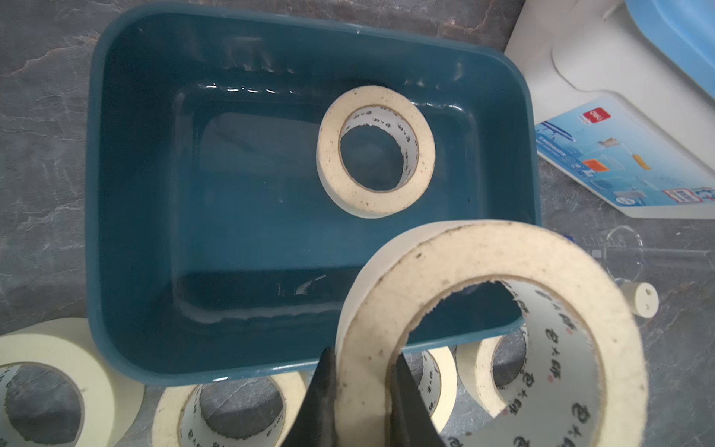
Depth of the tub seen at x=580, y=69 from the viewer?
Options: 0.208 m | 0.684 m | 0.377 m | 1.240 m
0.208 m
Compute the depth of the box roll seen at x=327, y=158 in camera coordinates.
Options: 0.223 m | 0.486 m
0.223 m
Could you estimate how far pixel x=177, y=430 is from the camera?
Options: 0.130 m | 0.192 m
0.192 m
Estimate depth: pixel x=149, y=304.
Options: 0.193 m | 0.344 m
0.193 m
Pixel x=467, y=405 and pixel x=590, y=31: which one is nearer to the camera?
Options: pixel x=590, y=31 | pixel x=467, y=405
pixel x=590, y=31
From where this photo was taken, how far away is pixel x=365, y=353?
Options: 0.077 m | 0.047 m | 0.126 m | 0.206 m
0.077 m
